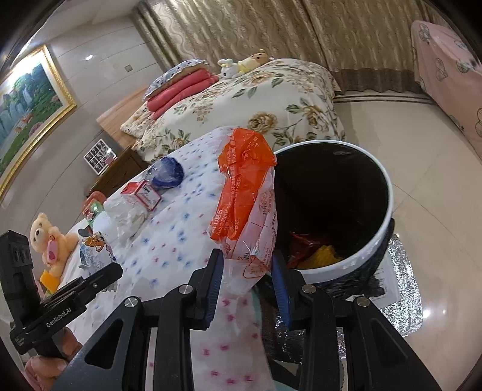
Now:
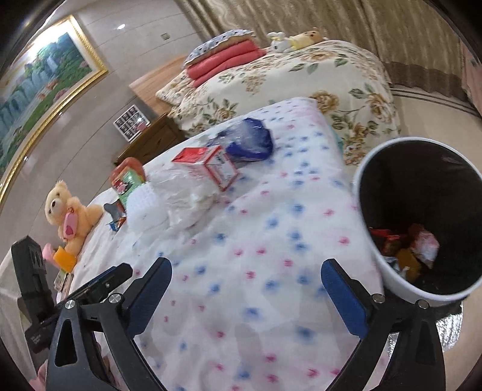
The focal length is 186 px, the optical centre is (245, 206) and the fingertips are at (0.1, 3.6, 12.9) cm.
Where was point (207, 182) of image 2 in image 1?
[137, 205]
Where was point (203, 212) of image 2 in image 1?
[138, 226]
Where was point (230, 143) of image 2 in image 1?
[153, 177]
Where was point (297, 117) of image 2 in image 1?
[208, 147]
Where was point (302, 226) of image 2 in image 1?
[185, 226]
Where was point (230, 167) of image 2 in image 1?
[154, 194]
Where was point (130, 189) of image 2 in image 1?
[96, 216]
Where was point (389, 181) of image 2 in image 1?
[285, 185]
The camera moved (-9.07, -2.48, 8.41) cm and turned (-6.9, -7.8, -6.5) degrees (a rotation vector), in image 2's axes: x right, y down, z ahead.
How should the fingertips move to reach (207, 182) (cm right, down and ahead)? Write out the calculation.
Match in image 1: (137, 205)
Lens distortion: too large to triangulate
Depth by eye ≈ 19.5 cm
Right of the camera = (x − centre x) × depth / focal length = (207 − 245) × 19.5 / 186 = -4.0 cm
Down from the camera = (y − centre y) × depth / focal length = (182 − 206) × 19.5 / 186 = -2.5 cm
From the fingertips = (right, down, depth) − fingertips = (-4.0, -2.5, 19.5) − (0.1, 3.6, 12.9) = (-4.1, -6.1, 6.6) cm
Between the fingers? no
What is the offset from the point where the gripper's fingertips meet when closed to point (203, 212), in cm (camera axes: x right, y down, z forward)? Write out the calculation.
Match in image 1: (138, 226)
Lens distortion: too large to triangulate
Depth by eye ≈ 20.1 cm
Right of the camera = (x − centre x) × depth / focal length = (203 − 245) × 20.1 / 186 = -4.5 cm
Down from the camera = (y − centre y) × depth / focal length = (212 − 206) × 20.1 / 186 = 0.6 cm
From the fingertips = (right, down, depth) − fingertips = (-4.5, 0.6, 20.1) − (0.1, 3.6, 12.9) = (-4.6, -3.0, 7.2) cm
Between the fingers? no
